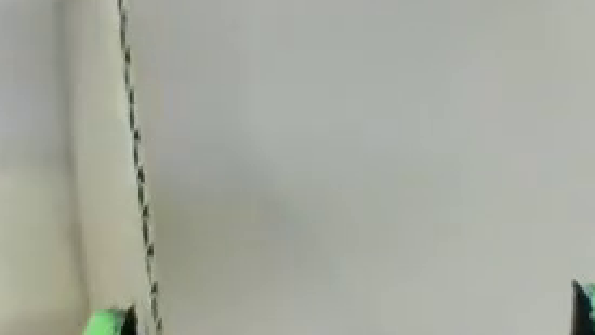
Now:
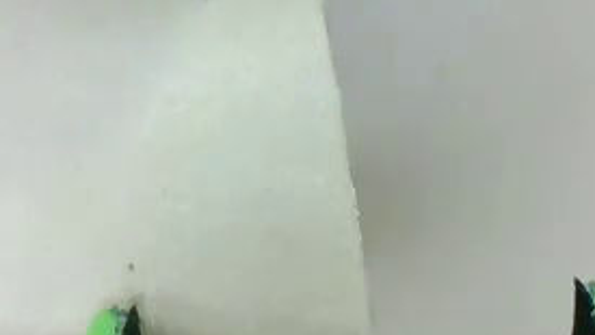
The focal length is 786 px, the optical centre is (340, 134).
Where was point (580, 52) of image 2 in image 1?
[553, 138]
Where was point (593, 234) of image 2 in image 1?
[558, 275]
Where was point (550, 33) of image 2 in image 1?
[533, 122]
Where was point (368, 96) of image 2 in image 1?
[408, 160]
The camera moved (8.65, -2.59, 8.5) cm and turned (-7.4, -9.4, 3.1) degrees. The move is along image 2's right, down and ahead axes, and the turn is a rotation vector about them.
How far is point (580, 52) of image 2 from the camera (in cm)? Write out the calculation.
In image 1: (553, 138)
Lens distortion: too large to triangulate
Depth ≈ 31.7 cm
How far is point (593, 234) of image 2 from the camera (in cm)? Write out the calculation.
In image 1: (558, 275)
Lens distortion: too large to triangulate
Depth ≈ 32.4 cm
